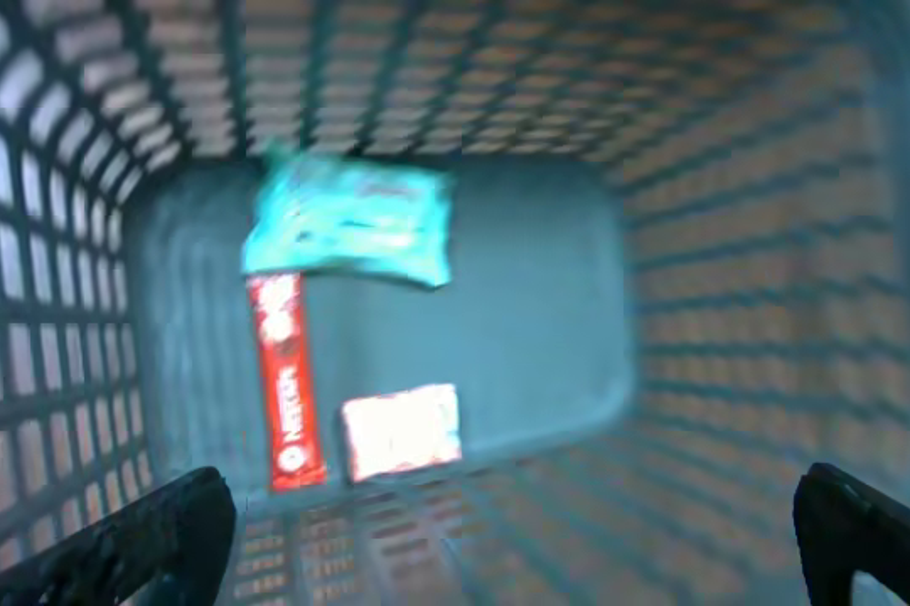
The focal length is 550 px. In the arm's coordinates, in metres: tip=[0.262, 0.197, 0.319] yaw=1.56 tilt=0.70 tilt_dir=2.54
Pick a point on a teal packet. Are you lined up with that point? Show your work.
Teal packet: pixel (351, 221)
Spot straight below the gripper: (323, 397)
Error right in the image ≈ 0.009 m
Error up in the image ≈ 0.114 m
Image right, in the arm's axes = (cos(yaw), sin(yaw)) = (cos(1.56), sin(1.56)) = (0.011, 1.000)
Image up, in the arm's axes = (-sin(yaw), cos(yaw)) = (-1.000, 0.011)
Move = error right × image right + error up × image up = 0.009 × (0.011, 1.000) + 0.114 × (-1.000, 0.011) = (-0.114, 0.010) m
Goal = tip + move = (0.262, 0.197) + (-0.114, 0.010) = (0.148, 0.207) m
Length of the move = √((-0.114)² + 0.010²) = 0.114 m
Lined up (within 0.02 m)? 0.114 ≥ 0.02, so no
